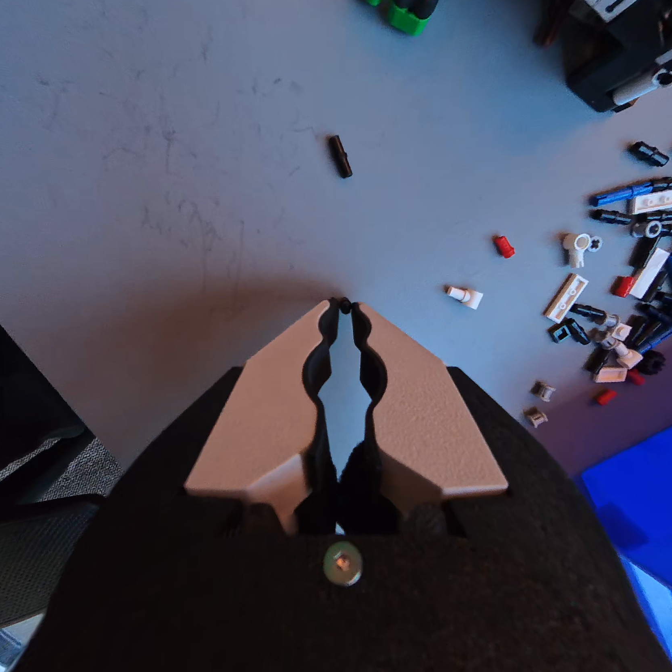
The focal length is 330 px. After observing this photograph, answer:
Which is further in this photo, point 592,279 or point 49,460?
point 49,460

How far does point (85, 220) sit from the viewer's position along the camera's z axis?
0.146 meters

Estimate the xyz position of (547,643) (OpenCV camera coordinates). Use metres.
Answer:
(0.027, 0.039, 0.040)

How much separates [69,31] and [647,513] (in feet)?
1.051

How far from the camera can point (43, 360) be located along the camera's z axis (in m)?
0.162

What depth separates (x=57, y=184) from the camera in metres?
0.142

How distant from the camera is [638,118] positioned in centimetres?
13.8

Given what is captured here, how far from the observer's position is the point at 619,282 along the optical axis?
15.9 cm

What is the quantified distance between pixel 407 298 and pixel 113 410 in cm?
15.8

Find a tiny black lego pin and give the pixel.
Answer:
(346, 307)

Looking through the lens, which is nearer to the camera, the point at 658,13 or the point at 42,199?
the point at 658,13

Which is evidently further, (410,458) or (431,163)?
(431,163)

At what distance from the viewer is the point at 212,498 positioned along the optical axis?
64 mm

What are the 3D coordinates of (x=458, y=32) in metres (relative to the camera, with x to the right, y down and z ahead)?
(0.050, -0.122, 0.129)

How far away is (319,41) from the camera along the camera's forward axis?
0.130 meters

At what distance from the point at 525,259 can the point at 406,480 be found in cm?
13.6

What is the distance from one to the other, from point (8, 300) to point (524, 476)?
0.211 meters

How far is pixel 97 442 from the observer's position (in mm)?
978
